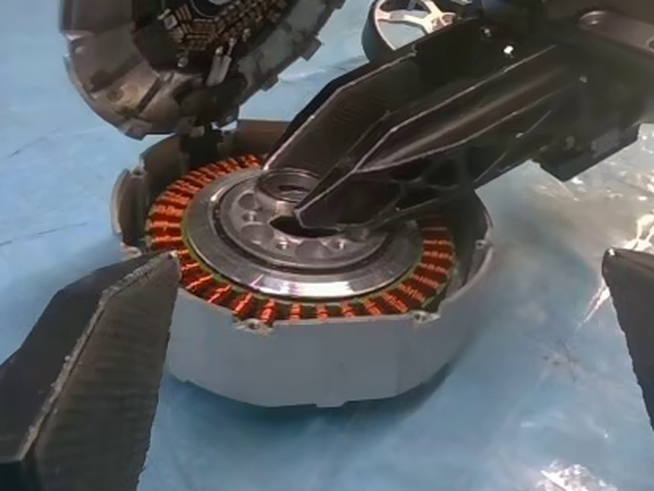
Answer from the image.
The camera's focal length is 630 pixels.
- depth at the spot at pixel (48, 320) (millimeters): 74
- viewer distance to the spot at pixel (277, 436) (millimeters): 138
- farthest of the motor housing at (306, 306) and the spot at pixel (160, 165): spot at pixel (160, 165)
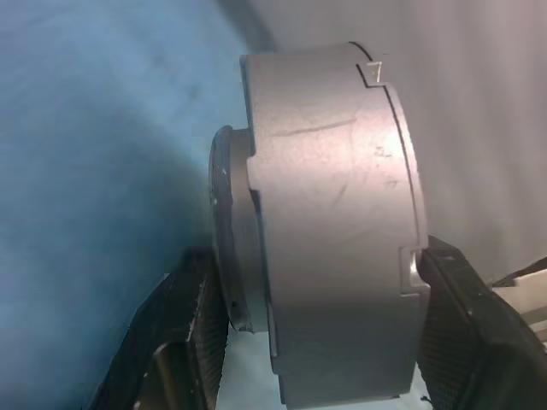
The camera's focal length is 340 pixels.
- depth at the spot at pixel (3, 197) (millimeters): 80
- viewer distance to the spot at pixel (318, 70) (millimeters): 78
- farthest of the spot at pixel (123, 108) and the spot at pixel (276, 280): spot at pixel (123, 108)
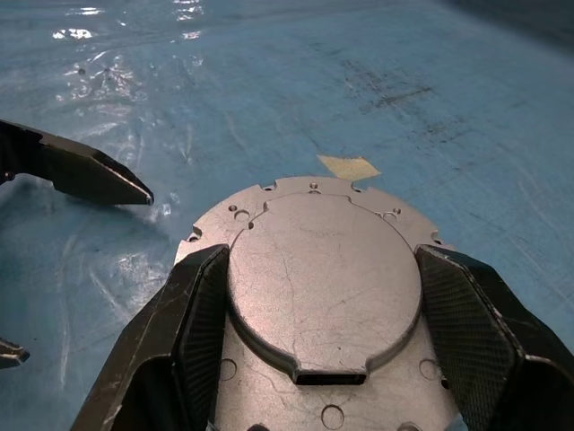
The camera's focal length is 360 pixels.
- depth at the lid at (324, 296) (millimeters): 92
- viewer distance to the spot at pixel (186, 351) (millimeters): 65
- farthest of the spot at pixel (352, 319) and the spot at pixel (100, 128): spot at pixel (100, 128)
